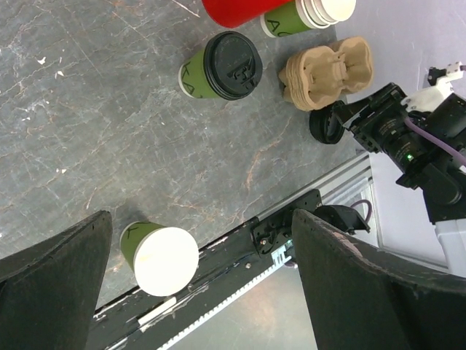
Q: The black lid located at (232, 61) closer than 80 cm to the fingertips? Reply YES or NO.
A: YES
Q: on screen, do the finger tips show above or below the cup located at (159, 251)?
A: above
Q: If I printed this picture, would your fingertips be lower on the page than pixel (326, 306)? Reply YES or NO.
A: NO
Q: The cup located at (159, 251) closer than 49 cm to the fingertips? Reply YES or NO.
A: YES
